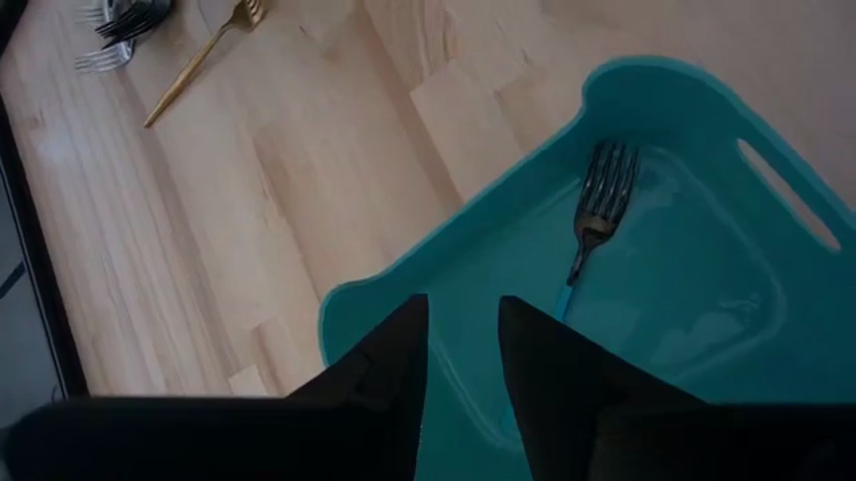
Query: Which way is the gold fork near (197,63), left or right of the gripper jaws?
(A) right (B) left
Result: B
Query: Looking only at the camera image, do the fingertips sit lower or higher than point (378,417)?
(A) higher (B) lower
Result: A
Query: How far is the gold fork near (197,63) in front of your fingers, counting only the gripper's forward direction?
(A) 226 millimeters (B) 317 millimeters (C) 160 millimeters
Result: B
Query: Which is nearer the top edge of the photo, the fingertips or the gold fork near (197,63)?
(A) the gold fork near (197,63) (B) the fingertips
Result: A
